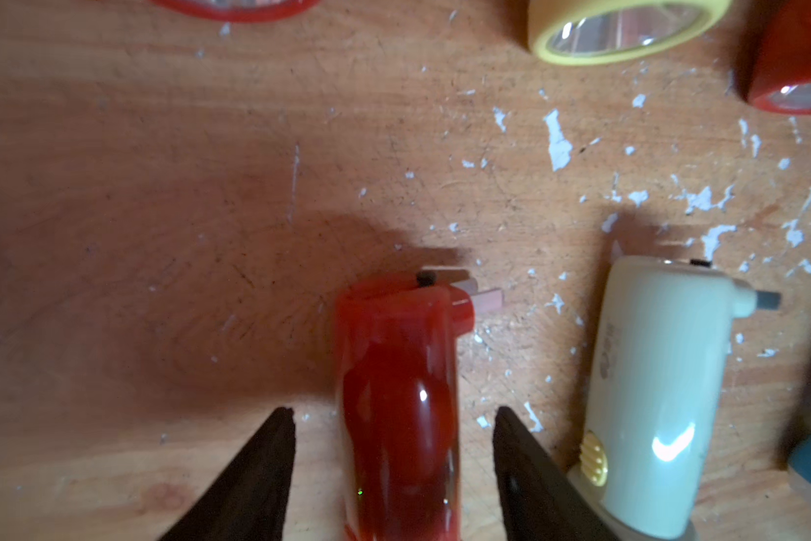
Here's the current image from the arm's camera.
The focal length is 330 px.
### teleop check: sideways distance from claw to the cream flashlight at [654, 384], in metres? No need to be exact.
Estimate: 0.09 metres to the right.

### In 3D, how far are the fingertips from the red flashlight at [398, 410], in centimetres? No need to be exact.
I'd put it at 2 centimetres.

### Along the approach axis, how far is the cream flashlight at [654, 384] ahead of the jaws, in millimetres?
About 18 millimetres, forward only.

